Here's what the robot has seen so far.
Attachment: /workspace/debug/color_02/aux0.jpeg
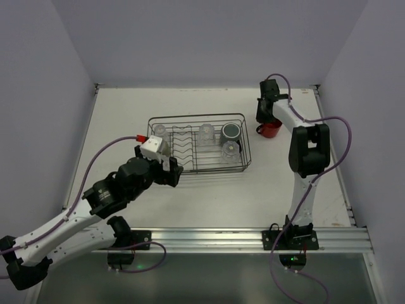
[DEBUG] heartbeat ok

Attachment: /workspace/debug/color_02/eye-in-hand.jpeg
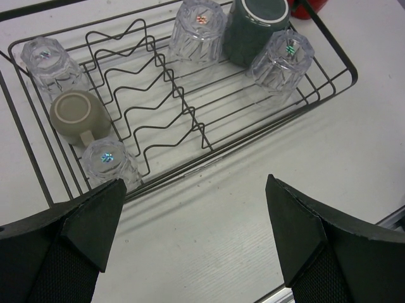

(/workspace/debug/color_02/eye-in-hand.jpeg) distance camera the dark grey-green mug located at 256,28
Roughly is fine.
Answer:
0.34 meters
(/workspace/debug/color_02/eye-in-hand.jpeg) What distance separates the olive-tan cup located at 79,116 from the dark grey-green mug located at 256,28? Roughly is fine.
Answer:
0.26 meters
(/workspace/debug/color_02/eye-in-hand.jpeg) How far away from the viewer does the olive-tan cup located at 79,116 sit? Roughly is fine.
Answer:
0.29 meters
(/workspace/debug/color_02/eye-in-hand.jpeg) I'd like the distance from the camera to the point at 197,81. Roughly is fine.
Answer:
0.41 meters
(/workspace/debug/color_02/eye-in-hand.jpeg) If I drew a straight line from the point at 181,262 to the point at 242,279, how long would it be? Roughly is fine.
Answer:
0.09 meters
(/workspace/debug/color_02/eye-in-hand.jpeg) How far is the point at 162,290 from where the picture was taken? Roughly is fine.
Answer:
0.32 meters
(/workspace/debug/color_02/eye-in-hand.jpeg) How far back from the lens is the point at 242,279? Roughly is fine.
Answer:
0.34 meters
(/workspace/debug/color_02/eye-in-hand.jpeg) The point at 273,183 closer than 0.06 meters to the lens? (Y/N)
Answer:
N
